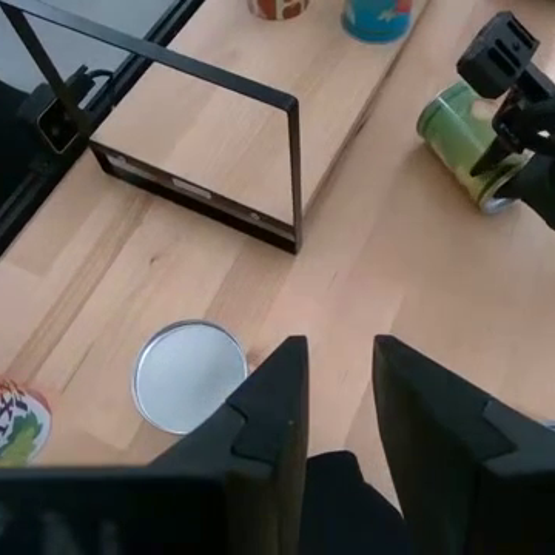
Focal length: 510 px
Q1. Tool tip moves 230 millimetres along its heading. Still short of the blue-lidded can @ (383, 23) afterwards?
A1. Yes

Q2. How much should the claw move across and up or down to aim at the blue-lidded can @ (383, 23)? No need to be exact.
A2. 65 millimetres to the right, 111 millimetres up

